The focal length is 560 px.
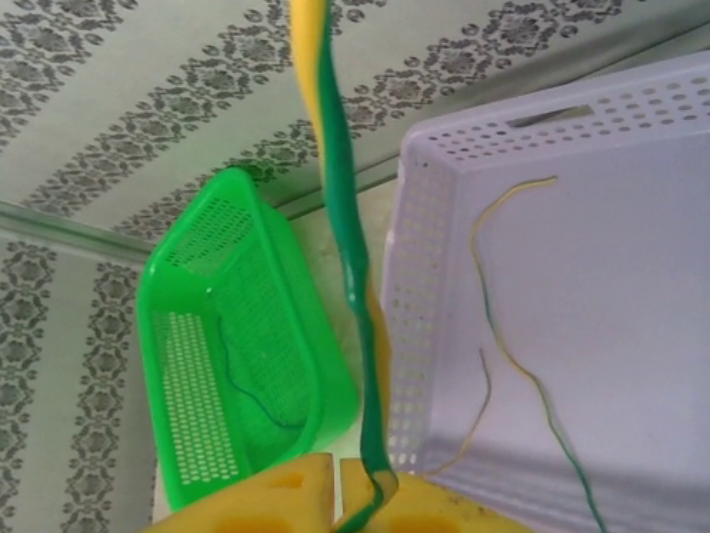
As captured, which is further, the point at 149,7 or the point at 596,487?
the point at 149,7

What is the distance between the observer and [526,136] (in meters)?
0.48

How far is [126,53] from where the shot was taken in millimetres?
490

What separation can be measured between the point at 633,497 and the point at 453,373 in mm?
171

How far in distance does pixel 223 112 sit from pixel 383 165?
18.8 cm

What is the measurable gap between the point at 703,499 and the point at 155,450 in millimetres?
766

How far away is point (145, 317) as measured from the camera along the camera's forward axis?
2.449 ft

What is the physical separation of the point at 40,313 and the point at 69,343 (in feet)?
0.20

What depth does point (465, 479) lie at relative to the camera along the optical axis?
48.4 cm

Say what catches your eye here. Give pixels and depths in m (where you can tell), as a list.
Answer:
- twisted green-and-yellow strand (346, 209)
- green basket (306, 353): 0.512 m
- dark wire (243, 390)

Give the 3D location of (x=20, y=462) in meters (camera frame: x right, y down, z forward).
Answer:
(-0.455, 0.267, 0.741)

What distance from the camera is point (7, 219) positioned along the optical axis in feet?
2.54

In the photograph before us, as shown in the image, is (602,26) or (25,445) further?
(25,445)

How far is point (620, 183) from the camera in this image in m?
0.45

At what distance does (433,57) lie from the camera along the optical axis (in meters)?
0.50

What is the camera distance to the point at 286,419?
2.127 feet

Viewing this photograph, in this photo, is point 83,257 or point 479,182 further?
point 83,257

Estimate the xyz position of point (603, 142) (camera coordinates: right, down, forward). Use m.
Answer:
(0.201, -0.100, 0.460)
